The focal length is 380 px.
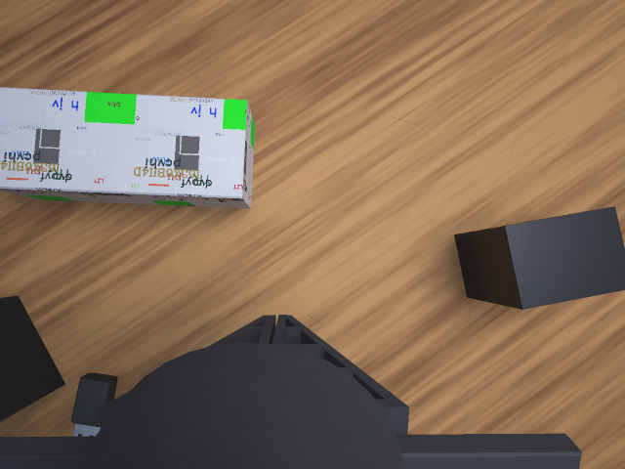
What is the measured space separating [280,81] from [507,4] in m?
0.136

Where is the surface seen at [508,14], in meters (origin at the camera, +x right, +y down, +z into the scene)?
(0.111, -0.124, 0.214)

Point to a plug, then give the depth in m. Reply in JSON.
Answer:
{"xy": [91, 400], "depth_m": 0.181}

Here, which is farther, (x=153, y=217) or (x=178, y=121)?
(x=153, y=217)

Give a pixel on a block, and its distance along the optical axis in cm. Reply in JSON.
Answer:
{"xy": [544, 260], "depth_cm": 15.3}

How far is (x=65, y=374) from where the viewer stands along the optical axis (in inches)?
7.51

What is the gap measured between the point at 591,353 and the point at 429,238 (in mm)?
106

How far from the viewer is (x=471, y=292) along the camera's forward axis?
19.5 centimetres

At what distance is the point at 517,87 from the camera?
0.691 ft

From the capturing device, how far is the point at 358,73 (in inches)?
8.18

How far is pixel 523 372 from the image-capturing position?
20.0 cm

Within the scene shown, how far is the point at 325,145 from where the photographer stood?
8.04 inches

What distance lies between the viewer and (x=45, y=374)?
181 mm

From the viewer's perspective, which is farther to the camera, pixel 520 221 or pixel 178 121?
pixel 520 221

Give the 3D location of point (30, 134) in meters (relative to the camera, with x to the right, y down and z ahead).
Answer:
(-0.123, -0.044, 0.166)

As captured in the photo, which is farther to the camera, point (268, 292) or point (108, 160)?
point (268, 292)

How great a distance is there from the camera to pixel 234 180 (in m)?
0.168

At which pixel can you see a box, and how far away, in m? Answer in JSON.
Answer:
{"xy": [126, 148], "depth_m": 0.167}

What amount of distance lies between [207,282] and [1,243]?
107mm

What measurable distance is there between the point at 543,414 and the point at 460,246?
99mm
